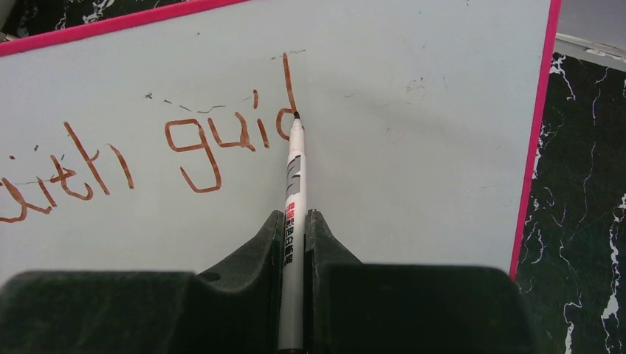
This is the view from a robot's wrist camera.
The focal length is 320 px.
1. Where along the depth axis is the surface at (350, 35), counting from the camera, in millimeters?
Roughly 169 mm.
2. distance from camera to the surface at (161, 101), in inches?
Roughly 7.0 in.
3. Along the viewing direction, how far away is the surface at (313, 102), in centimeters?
Roughly 18.5 cm.
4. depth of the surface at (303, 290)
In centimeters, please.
Roughly 10.0 cm.
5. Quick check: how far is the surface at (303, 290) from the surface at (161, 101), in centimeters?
Roughly 13.7 cm.
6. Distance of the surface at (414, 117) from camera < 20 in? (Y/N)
Y.
